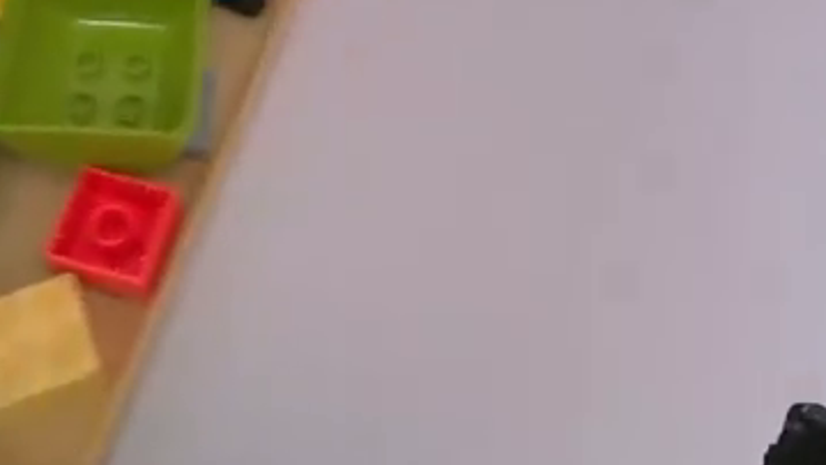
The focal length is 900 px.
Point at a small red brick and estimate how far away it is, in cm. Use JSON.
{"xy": [118, 229], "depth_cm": 27.9}
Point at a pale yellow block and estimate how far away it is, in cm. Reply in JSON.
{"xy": [14, 351], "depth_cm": 25.5}
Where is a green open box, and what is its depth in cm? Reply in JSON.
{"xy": [104, 58], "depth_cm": 30.3}
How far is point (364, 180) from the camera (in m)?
0.31
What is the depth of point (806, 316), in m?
0.30
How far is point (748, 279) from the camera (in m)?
0.30
